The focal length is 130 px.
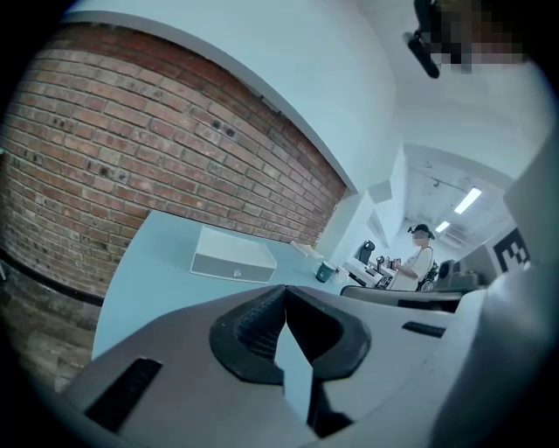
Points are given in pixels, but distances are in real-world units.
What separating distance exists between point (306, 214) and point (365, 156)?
2.263ft

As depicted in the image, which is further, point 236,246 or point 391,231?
point 391,231

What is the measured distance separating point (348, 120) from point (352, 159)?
26.9 centimetres

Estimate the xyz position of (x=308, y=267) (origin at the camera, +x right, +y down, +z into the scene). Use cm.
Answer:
(15.9, 25.5, 71.9)

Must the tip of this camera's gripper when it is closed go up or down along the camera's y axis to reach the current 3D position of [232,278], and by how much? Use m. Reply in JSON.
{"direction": "down", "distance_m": 0.106}

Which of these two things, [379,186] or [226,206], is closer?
[226,206]

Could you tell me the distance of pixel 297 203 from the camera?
876mm

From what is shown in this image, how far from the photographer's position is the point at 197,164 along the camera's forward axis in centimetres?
47.7

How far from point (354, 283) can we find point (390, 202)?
1.76 meters

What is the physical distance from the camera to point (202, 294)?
0.826ft

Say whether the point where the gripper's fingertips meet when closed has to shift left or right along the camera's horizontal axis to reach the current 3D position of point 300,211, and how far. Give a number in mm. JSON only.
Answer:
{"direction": "right", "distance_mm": 128}

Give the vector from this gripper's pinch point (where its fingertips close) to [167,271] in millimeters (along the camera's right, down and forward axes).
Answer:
(-276, 63, 135)

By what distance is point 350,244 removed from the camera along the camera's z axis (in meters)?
1.22

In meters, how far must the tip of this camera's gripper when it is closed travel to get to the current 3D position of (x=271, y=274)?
0.31

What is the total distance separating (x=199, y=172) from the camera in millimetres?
495

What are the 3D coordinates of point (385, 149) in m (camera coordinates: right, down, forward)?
(0.965, -0.673, 0.935)

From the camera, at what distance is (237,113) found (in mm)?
470

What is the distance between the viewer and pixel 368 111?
725mm

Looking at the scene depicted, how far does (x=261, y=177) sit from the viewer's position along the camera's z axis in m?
0.67

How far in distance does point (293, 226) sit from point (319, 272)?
40.5 centimetres

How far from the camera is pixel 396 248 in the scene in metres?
3.43

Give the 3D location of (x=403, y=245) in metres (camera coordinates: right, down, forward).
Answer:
(3.935, 0.745, 3.325)

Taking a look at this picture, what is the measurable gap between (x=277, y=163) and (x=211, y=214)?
43.3cm

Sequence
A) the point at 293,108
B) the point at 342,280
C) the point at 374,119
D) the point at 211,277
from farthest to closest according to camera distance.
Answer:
the point at 374,119 → the point at 342,280 → the point at 293,108 → the point at 211,277

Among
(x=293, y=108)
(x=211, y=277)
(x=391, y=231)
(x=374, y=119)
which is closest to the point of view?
(x=211, y=277)

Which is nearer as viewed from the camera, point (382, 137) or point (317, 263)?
point (317, 263)

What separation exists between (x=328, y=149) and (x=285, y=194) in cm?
36.9
